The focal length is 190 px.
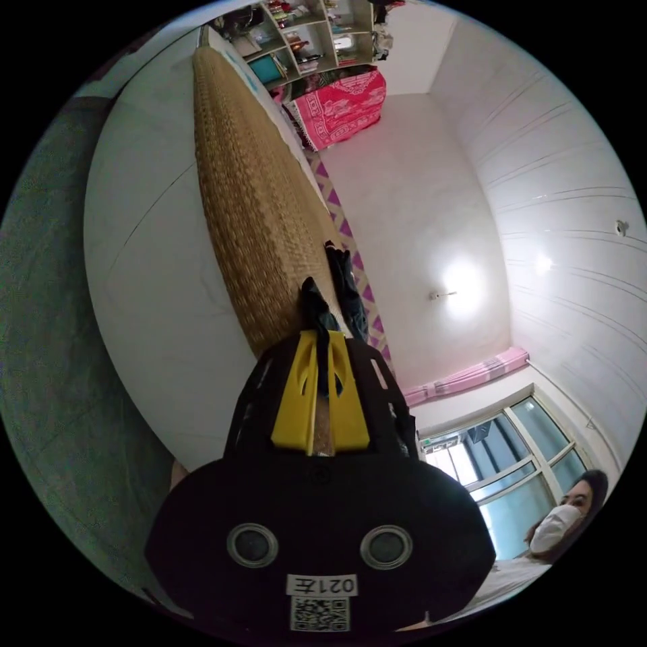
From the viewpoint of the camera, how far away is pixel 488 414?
72.14 inches

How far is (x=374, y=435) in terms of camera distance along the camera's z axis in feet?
0.208

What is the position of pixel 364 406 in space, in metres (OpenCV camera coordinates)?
(0.016, 0.032, 0.075)

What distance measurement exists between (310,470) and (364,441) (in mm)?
24

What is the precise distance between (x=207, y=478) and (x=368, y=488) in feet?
0.164

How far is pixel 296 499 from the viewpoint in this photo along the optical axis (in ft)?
0.130

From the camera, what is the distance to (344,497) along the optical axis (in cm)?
4.0

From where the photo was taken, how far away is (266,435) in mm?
62

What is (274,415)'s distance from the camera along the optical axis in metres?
0.070

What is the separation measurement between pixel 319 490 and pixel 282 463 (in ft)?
0.046

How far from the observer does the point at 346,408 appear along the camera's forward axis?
0.075 metres

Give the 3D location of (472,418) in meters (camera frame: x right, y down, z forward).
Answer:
(1.911, 1.172, 1.904)

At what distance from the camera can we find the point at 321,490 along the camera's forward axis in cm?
4.2

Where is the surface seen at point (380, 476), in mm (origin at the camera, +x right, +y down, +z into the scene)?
(16, 43, 45)

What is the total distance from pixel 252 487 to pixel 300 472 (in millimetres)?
15

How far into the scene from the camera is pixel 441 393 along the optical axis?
2.331 meters
